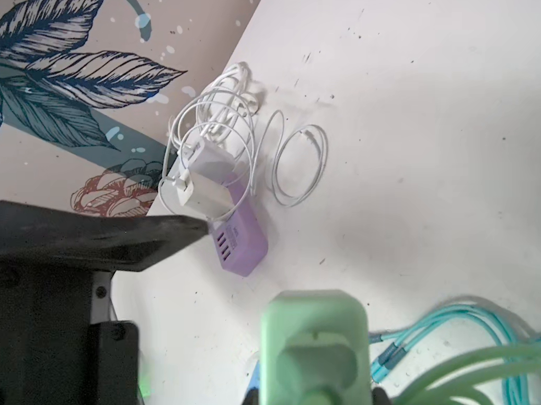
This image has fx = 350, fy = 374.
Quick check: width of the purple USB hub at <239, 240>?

60 mm

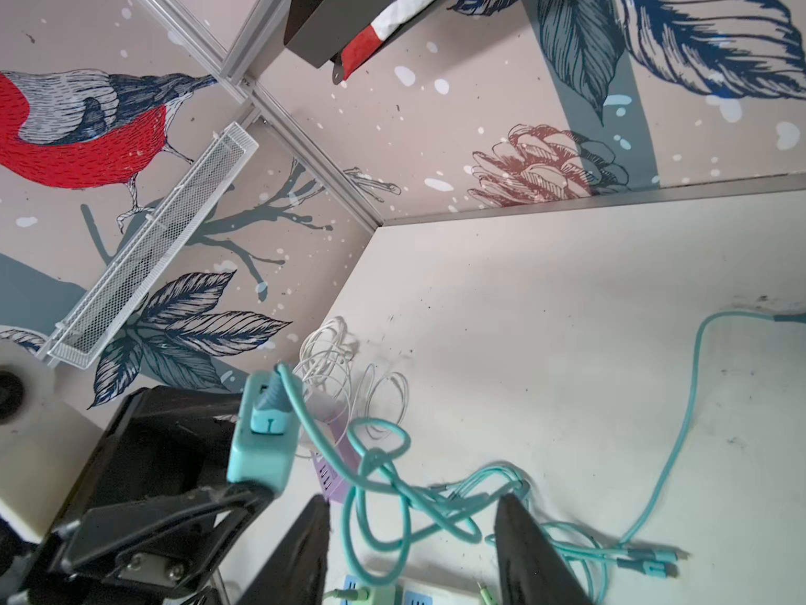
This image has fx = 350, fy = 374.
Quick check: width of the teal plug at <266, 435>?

26 mm

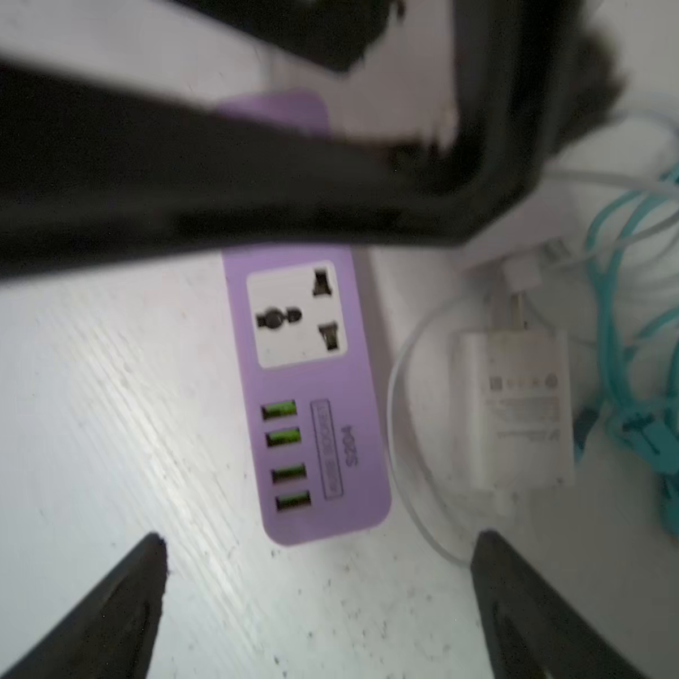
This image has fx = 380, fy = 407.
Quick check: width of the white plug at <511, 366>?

47 mm

